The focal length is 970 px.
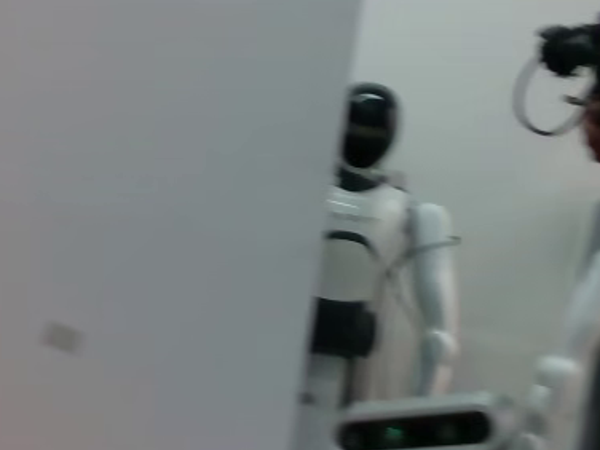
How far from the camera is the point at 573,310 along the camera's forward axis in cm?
253.7

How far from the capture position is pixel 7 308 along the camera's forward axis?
2.619ft

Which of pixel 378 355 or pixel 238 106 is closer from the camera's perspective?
pixel 238 106

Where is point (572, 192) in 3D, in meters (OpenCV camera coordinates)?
(0.810, -0.099, 2.968)

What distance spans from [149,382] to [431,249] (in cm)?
169.0

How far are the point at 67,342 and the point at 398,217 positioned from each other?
1.71 m

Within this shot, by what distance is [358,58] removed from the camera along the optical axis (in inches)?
112.75

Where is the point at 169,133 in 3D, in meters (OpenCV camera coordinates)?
(-0.109, -0.077, 0.807)

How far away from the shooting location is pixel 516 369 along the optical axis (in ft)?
9.88

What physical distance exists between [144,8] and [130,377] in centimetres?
30.8

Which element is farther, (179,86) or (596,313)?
(596,313)

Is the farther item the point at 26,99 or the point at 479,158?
the point at 479,158

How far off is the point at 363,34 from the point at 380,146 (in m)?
0.70

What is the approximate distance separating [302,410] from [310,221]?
1902 mm

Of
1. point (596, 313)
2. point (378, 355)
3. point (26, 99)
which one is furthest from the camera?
point (378, 355)

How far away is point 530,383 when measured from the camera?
3015 mm

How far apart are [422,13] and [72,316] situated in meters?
2.25

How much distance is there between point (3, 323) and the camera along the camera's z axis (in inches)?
31.44

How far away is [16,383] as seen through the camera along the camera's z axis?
0.80m

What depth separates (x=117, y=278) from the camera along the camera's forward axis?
31.79 inches

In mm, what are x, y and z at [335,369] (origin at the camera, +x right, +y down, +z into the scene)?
(97, 392, 2652)

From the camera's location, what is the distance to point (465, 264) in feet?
9.73

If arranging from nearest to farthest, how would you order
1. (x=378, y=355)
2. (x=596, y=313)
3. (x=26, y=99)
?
1. (x=26, y=99)
2. (x=596, y=313)
3. (x=378, y=355)
